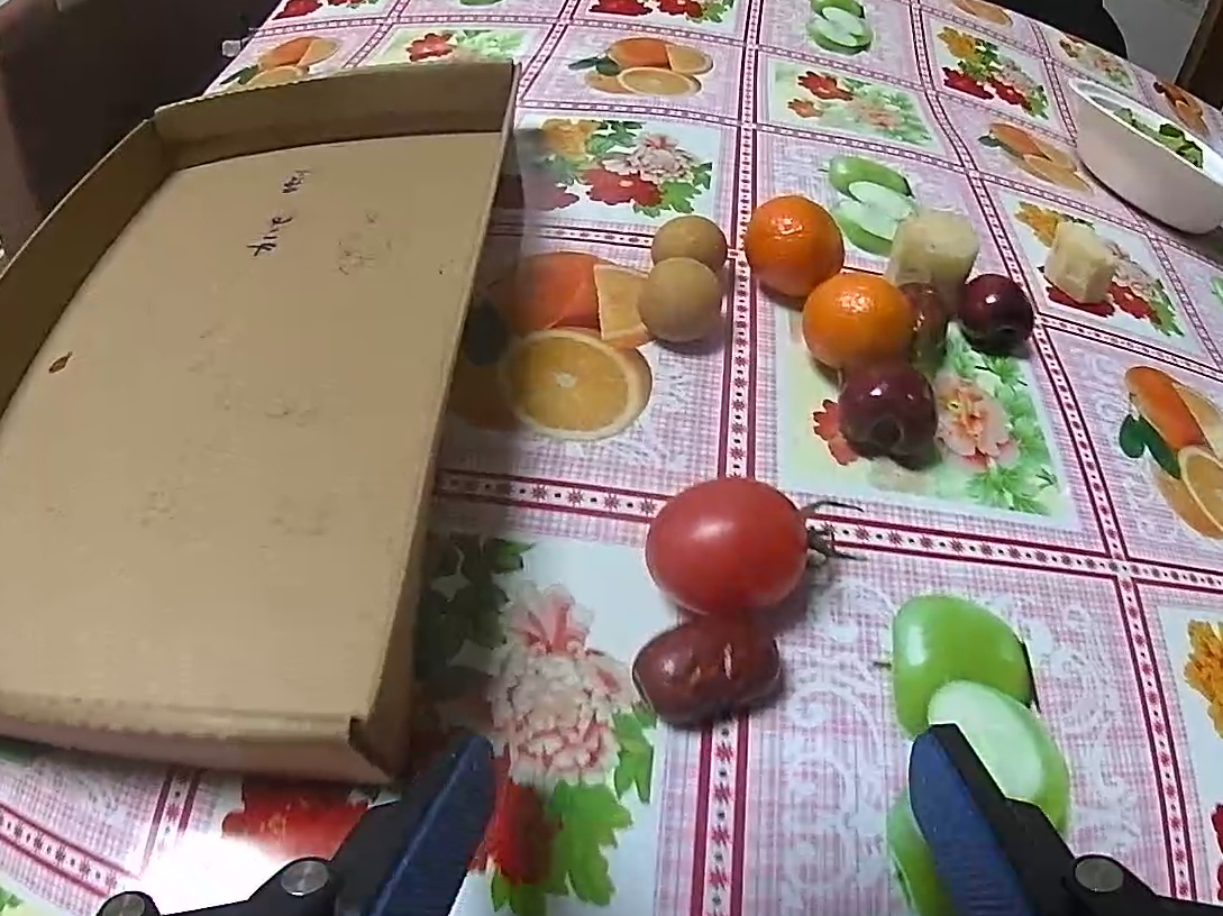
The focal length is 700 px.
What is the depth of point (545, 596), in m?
0.162
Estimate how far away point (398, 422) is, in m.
0.178
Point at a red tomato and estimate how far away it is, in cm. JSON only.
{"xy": [726, 549], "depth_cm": 14.4}
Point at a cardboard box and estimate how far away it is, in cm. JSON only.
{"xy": [152, 503], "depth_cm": 15.2}
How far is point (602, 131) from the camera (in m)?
0.287
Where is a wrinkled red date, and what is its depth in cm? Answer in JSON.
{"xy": [701, 670], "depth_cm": 13.9}
